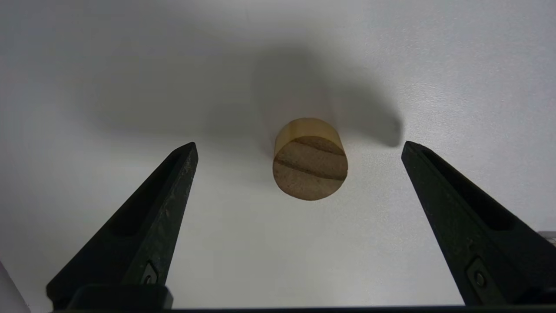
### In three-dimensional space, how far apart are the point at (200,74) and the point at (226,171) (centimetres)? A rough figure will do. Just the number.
5

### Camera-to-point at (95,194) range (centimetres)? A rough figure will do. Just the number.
16

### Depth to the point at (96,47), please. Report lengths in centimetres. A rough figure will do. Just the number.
12

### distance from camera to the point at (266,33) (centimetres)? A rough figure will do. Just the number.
12

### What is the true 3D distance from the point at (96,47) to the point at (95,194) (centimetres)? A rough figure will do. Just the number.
8

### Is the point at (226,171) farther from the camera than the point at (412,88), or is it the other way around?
point at (226,171)

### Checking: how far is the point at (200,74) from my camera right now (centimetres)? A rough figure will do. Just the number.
12

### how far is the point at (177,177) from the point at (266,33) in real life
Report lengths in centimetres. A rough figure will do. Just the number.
7

